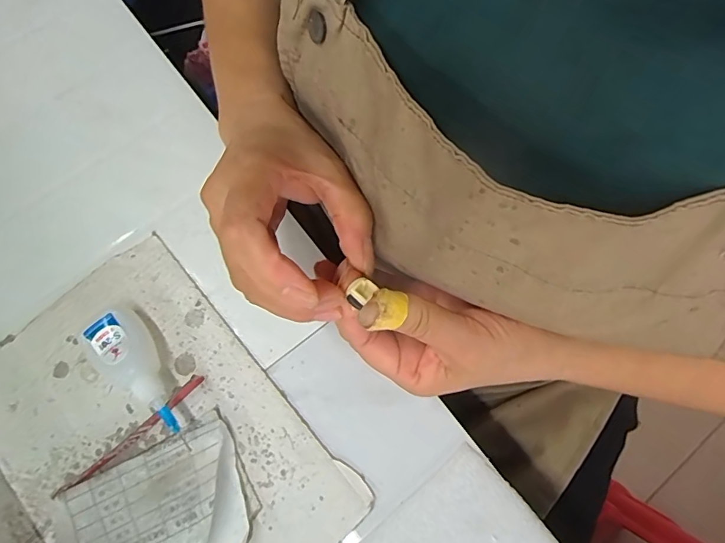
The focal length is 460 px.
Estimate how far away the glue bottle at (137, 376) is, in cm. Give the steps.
Edges: (99, 316), (177, 432)
Physical size parallel to the image plane ≈ 8.6 cm
Size in the image = √((177 - 99)² + (432 - 316)²) = 140 px
Distance = focal length · physical size / size in the image = 460 · 8.6 / 140 = 28.3 cm
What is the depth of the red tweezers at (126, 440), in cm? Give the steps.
Edges: (52, 498), (200, 375)
Physical size parallel to the image plane ≈ 11.6 cm
Size in the image = √((200 - 52)² + (498 - 375)²) = 192 px
Distance = focal length · physical size / size in the image = 460 · 11.6 / 192 = 27.8 cm
